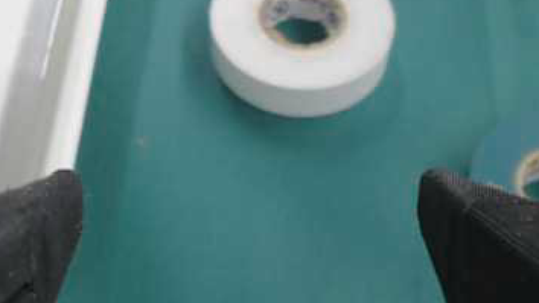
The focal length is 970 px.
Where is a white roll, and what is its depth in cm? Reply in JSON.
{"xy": [285, 76], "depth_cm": 38.1}
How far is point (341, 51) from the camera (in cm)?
38.9
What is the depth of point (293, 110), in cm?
38.8
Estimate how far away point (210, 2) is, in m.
0.425
